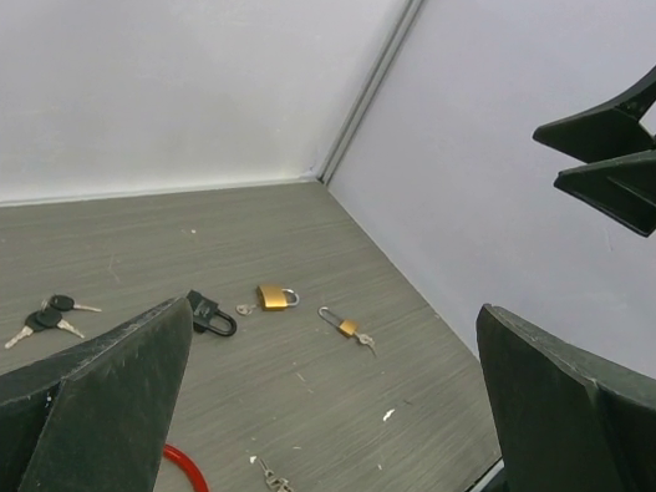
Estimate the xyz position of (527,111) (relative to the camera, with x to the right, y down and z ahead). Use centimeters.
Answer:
(36.0, -24.3, 87.3)

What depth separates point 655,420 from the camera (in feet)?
0.208

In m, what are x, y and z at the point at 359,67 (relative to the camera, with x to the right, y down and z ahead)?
(0.067, -0.380, 1.046)

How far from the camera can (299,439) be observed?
0.662 m

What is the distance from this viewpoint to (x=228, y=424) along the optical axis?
0.636m

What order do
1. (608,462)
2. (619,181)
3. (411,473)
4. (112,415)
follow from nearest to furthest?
(608,462) → (112,415) → (619,181) → (411,473)

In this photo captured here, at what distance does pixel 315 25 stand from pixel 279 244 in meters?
0.411

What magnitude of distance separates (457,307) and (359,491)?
491mm

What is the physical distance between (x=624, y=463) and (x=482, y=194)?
3.073 feet

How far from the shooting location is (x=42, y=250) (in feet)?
2.337

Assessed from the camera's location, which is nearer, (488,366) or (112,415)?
(112,415)

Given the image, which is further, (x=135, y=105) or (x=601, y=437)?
(x=135, y=105)

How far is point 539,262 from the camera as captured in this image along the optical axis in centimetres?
89.9

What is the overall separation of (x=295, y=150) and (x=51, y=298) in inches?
24.16

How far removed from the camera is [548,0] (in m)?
0.821

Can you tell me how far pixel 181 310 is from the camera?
0.454ft

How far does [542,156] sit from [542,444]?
0.865 m

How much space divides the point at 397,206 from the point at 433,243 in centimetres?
12.3

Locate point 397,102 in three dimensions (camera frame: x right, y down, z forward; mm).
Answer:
(152, -312, 1064)

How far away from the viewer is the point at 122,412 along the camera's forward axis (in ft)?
0.334

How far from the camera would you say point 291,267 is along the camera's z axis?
0.917 metres

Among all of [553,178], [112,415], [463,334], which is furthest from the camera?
[463,334]
